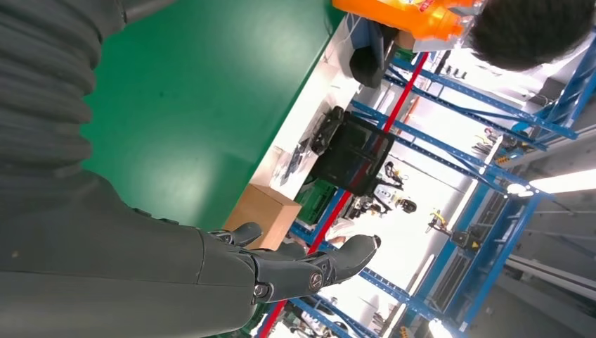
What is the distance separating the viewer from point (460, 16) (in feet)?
1.910

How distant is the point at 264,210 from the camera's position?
775mm

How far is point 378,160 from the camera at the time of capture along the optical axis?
194.7cm
